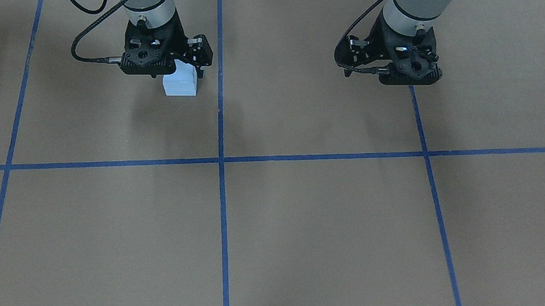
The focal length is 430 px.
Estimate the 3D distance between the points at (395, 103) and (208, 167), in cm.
40.7
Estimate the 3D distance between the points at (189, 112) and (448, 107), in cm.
53.8
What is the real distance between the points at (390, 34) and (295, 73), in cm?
30.2
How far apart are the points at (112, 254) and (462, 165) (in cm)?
67.6
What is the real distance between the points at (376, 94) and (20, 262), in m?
0.74
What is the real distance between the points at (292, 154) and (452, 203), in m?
0.31
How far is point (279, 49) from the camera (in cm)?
94.3
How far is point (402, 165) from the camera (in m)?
0.85
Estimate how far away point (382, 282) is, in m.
0.76
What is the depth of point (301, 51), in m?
0.94
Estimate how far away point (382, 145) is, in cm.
85.9
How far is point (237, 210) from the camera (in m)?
0.80
